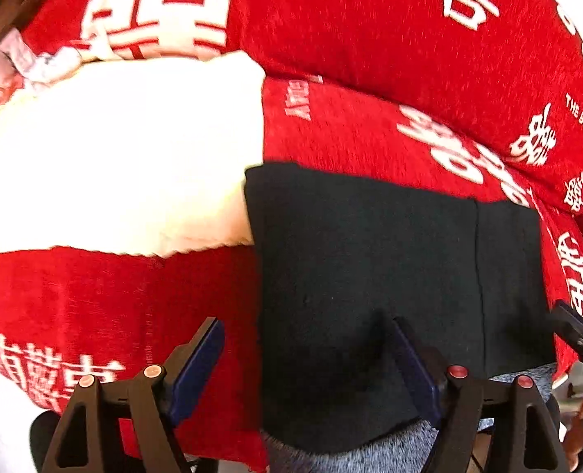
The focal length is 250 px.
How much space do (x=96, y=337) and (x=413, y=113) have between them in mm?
561

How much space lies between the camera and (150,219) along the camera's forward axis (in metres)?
0.194

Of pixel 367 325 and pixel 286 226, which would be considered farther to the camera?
pixel 286 226

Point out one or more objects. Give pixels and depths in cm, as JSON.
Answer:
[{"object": "cream blanket", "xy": [111, 157], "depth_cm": 20.6}, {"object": "black pants", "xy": [365, 280], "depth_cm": 13.0}]

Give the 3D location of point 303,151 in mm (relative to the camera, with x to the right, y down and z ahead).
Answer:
(12, -91, 261)

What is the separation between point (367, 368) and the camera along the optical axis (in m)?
0.109

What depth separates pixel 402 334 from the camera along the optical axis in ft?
0.315

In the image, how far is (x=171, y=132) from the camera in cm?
24.2

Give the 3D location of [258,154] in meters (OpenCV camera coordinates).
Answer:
(-0.034, -0.085, 0.249)

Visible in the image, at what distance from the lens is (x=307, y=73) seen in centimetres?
37.8

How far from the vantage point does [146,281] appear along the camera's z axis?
0.551ft

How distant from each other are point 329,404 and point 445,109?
51.5 centimetres

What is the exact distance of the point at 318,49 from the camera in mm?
334

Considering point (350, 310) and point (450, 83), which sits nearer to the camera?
point (350, 310)

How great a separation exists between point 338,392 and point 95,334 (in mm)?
178

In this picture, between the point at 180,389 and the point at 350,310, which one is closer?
the point at 180,389

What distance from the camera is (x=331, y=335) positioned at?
11.7cm

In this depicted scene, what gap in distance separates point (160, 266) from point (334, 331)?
13.8 centimetres
